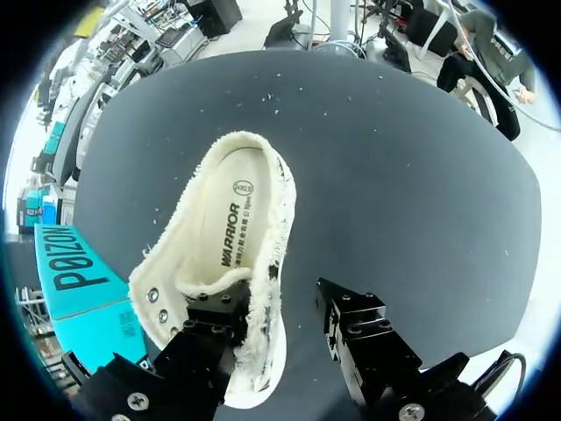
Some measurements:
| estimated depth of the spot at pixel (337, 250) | 152 millimeters |
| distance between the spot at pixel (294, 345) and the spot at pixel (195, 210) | 153 millimeters |
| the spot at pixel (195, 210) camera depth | 111 millimeters |
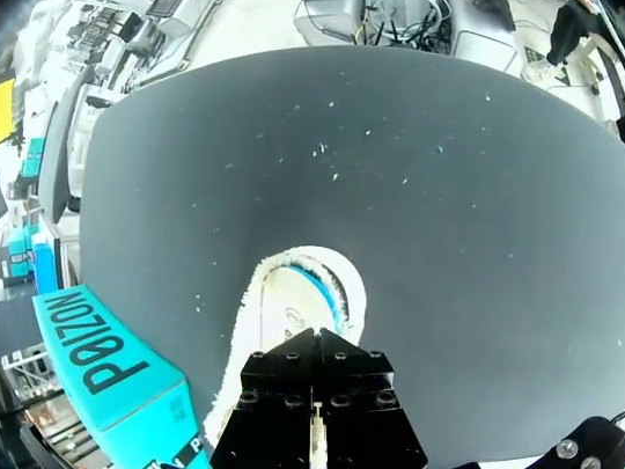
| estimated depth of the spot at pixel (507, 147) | 128 millimeters |
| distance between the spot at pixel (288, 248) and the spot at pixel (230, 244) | 56 millimeters |
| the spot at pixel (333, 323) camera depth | 120 millimeters |
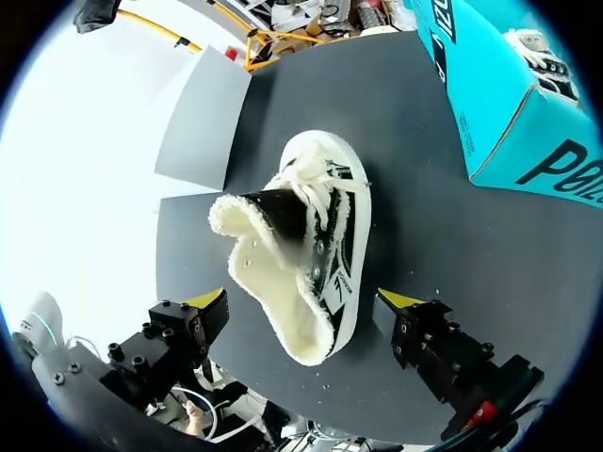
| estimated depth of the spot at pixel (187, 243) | 409 millimeters |
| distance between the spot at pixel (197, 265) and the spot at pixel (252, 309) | 182 millimeters |
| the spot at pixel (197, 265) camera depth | 378 millimeters |
